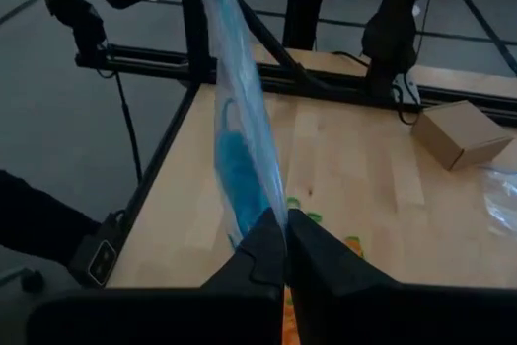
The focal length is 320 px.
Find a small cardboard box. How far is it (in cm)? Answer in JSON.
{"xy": [457, 132], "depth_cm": 52.7}
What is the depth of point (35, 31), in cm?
218.3
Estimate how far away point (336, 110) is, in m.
0.633
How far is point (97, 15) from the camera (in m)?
0.650
